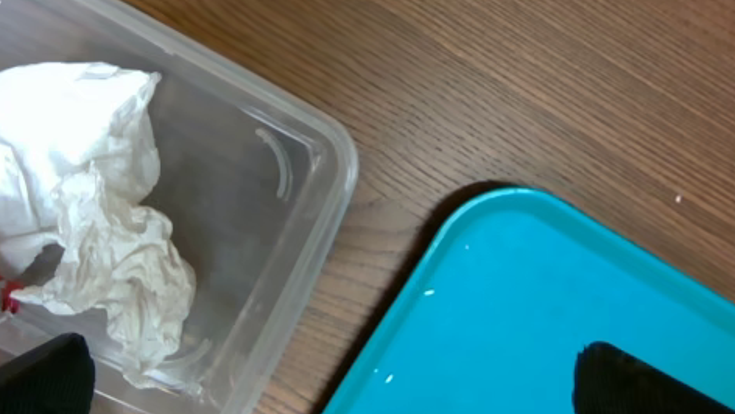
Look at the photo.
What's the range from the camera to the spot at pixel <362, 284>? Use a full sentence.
From the viewpoint of this photo, the spot at pixel <362, 284> is 29.3 cm away.

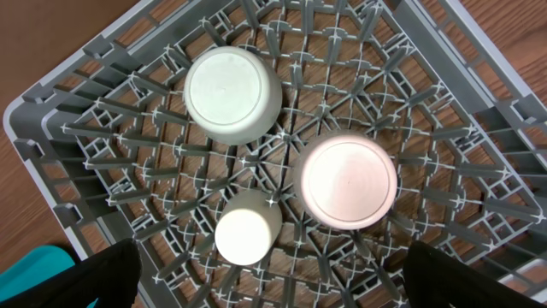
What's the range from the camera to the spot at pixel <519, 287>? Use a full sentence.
From the viewpoint of this photo, the spot at pixel <519, 287> is 31.3 cm away.

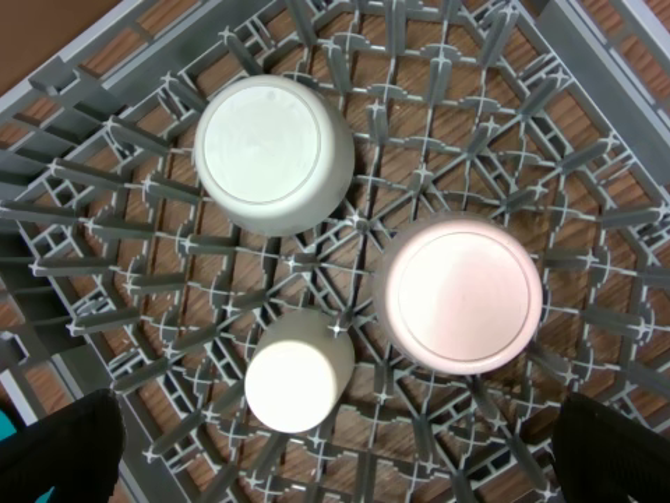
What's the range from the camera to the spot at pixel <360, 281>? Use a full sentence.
From the viewpoint of this photo, the spot at pixel <360, 281> is 37.7 cm away.

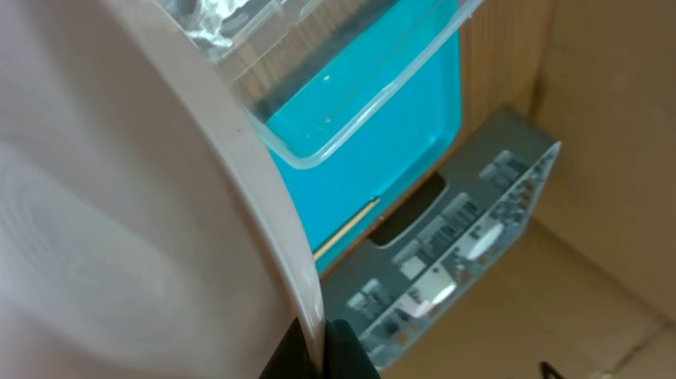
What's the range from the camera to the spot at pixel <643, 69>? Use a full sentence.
From the viewpoint of this photo, the spot at pixel <643, 69> is 54.1 cm away.

